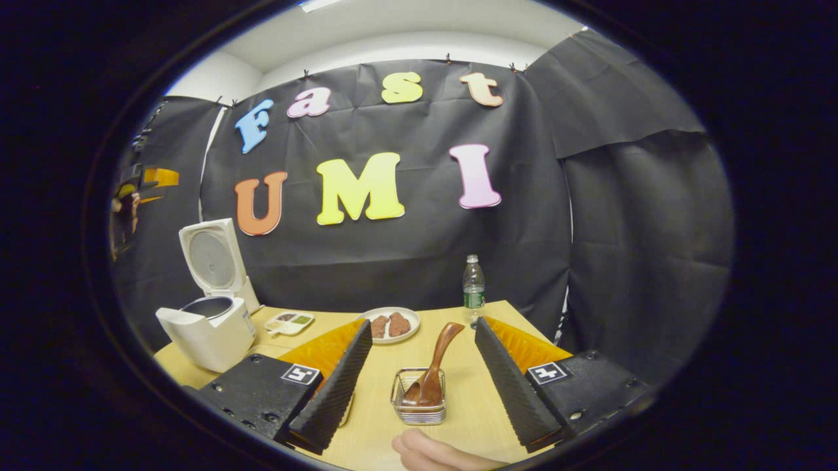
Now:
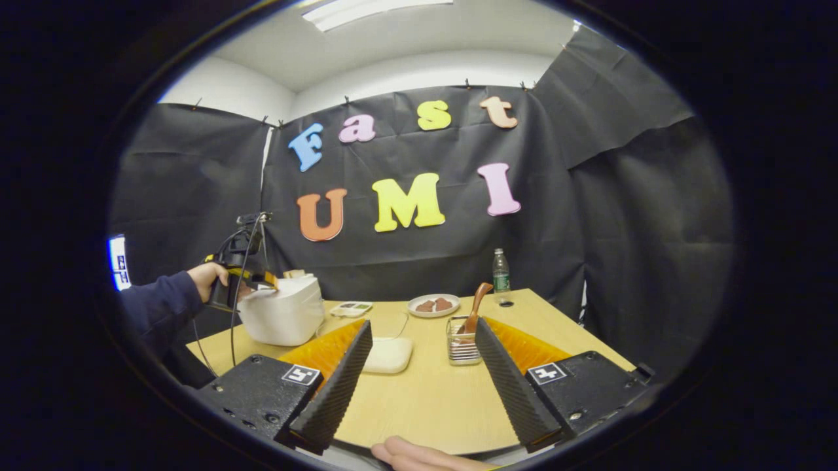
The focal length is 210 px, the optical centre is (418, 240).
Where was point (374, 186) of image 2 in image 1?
[320, 167]
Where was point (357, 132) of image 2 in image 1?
[308, 106]
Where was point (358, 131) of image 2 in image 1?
[310, 104]
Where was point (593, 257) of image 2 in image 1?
[581, 263]
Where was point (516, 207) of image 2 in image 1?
[495, 199]
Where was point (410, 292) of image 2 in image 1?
[360, 302]
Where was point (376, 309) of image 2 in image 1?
[317, 325]
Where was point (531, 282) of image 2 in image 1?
[507, 292]
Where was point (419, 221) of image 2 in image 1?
[372, 212]
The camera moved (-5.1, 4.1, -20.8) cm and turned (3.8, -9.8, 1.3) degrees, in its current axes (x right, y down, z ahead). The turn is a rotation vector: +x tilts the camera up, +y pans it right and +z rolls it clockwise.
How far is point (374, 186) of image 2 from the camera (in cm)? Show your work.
Match in image 1: (320, 167)
Lens distortion: too large to triangulate
Depth ≈ 103.4 cm
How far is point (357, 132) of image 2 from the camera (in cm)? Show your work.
Match in image 1: (308, 106)
Lens distortion: too large to triangulate
Depth ≈ 102.4 cm
